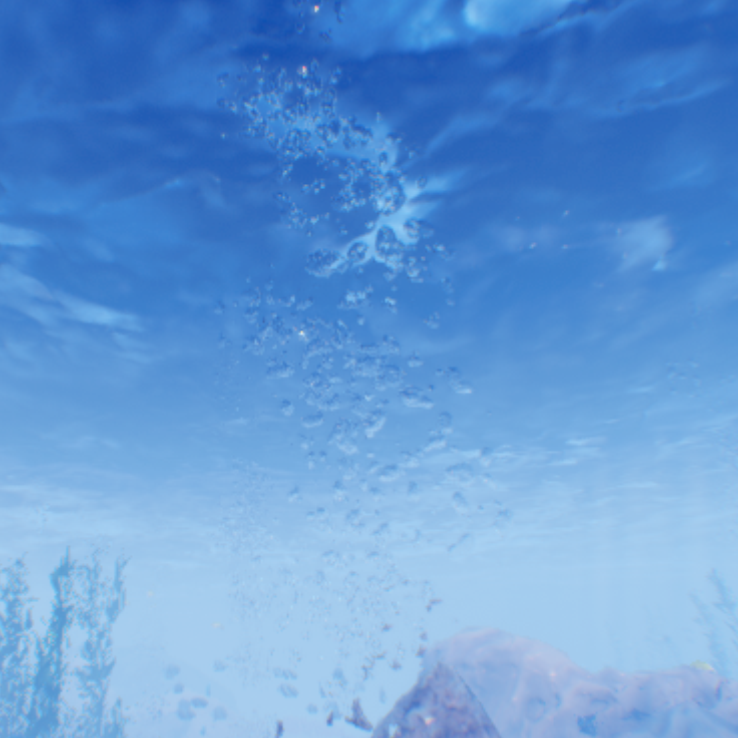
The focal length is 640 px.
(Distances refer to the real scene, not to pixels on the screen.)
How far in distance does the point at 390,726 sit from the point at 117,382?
40.6 feet

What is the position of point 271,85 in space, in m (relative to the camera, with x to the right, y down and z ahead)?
(-1.48, -4.13, 9.54)

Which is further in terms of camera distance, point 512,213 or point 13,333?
point 13,333

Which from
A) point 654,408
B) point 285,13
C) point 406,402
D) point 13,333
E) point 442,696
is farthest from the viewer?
point 654,408

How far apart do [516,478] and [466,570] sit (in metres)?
35.5

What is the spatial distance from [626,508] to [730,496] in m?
5.48

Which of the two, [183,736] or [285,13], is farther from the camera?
[183,736]

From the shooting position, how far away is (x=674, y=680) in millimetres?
16269

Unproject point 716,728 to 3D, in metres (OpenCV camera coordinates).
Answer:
(7.03, 7.42, 13.64)

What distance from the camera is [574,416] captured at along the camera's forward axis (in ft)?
79.1

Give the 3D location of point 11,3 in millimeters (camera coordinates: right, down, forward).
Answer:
(-4539, -4595, 7889)

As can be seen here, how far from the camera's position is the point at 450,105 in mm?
10332

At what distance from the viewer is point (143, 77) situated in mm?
9120

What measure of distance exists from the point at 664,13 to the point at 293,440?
17.8 meters

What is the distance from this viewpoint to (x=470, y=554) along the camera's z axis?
54.1 m

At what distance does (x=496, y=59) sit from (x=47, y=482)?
24949mm

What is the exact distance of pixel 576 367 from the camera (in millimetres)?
20118

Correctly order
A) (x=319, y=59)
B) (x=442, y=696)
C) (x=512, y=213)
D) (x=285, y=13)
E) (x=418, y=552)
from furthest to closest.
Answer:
(x=418, y=552), (x=512, y=213), (x=442, y=696), (x=319, y=59), (x=285, y=13)

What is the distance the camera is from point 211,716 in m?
33.0

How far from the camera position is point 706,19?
957cm

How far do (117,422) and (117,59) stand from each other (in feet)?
47.3

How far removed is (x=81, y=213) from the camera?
452 inches
